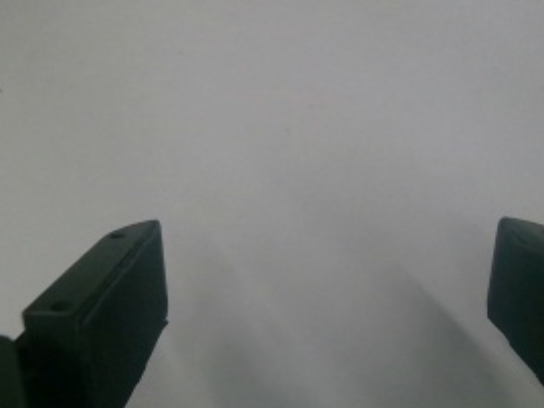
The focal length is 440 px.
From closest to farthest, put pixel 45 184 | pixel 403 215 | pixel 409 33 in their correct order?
pixel 403 215
pixel 45 184
pixel 409 33

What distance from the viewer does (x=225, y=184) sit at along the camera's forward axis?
0.470 feet

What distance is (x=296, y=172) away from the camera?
0.468ft

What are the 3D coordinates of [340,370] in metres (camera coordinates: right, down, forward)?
(0.017, 0.042, 0.109)

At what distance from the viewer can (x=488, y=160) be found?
0.14 meters

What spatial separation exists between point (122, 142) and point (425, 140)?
0.10 metres

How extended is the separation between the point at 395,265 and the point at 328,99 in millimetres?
67

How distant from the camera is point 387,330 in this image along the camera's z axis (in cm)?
11.3

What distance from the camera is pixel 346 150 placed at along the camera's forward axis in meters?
0.14

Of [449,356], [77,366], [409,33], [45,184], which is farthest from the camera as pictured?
[409,33]

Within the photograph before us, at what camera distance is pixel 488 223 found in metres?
0.13

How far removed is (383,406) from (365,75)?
113 mm

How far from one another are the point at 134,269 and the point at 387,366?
67mm

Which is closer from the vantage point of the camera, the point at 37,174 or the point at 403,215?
the point at 403,215

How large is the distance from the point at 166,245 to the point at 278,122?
0.06 m

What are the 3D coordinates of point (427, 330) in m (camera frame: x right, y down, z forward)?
(0.040, 0.033, 0.112)

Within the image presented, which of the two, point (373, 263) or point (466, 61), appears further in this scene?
point (466, 61)

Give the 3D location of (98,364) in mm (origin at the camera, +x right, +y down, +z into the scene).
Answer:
(-26, 24, 66)

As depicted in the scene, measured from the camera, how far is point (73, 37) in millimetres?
193

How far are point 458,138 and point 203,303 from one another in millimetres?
97

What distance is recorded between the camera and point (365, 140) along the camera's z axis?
147 millimetres

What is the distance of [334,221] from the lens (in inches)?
5.18
